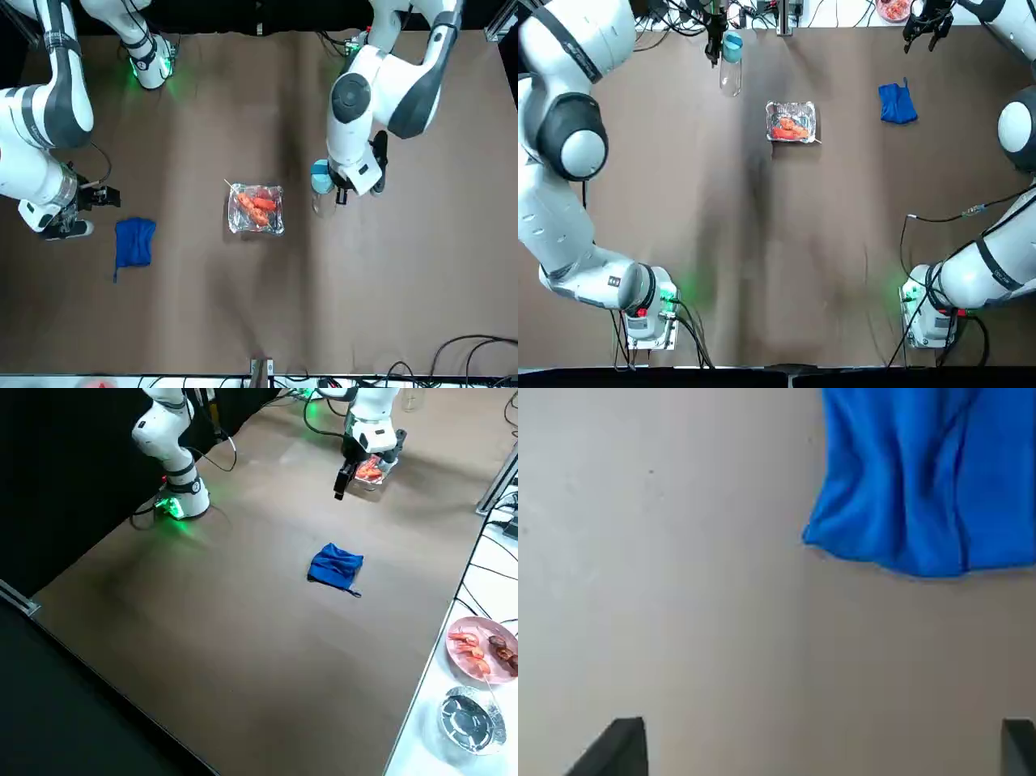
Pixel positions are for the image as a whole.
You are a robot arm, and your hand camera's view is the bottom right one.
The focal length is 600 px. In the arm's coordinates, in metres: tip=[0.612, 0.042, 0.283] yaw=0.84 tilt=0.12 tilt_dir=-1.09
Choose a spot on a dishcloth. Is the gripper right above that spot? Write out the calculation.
Dishcloth: at (928, 461)
Going straight down, the gripper lands at: (866, 507)
Gap right in the picture: about 0.041 m
Gap up in the picture: about 0.032 m
Picture right, in the arm's axes = (cos(yaw), sin(yaw)) = (cos(0.84), sin(0.84)) = (0.667, 0.745)
Picture up, in the arm's axes = (-sin(yaw), cos(yaw)) = (-0.745, 0.667)
Move = gap right * picture right + gap up * picture up = 0.041 * (0.667, 0.745) + 0.032 * (-0.745, 0.667) = (0.004, 0.052) m
Target = tip + move = (0.612, 0.042) + (0.004, 0.052) = (0.616, 0.094) m
Length of the move = sqrt(0.004^2 + 0.052^2) = 0.052 m
Lined up (within 0.02 m)? 0.052 >= 0.02, so no
